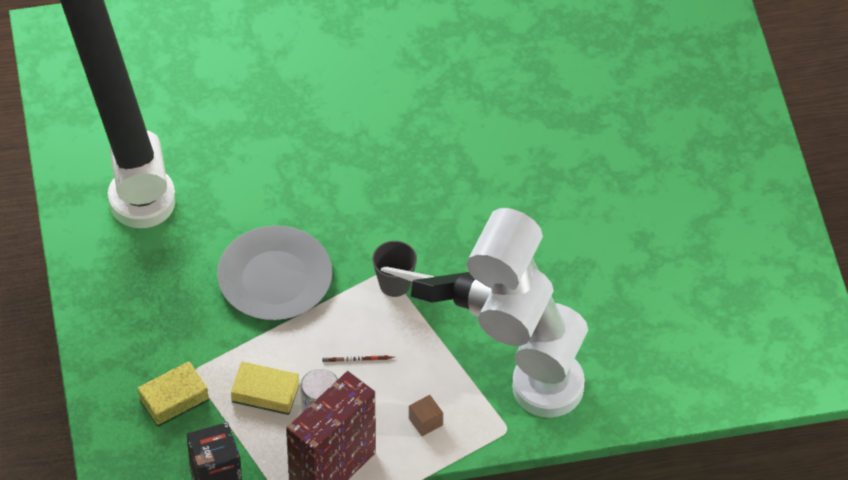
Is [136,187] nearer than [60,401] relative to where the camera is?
Yes

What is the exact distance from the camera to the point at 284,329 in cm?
534.8

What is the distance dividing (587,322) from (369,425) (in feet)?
1.562

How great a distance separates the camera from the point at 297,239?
214.28 inches

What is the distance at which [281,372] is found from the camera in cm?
525.9

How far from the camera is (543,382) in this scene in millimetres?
5179

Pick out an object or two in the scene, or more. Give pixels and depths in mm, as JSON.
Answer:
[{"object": "block", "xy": [425, 415], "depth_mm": 5200}, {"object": "box", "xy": [333, 432], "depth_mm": 5008}]

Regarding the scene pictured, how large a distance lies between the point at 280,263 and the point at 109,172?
368 mm

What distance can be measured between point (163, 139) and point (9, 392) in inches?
29.70

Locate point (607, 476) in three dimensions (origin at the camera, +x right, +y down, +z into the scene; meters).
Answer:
(0.351, 0.452, 5.962)

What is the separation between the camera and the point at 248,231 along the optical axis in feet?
17.864

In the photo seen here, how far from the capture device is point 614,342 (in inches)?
210.24

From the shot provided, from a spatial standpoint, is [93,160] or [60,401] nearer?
[93,160]

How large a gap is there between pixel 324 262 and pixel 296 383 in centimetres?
26.2

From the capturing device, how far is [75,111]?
18.441 feet

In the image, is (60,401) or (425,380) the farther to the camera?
(60,401)

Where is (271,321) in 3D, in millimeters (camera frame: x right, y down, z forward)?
(-262, 140, 5360)

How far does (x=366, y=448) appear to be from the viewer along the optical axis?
5160 mm
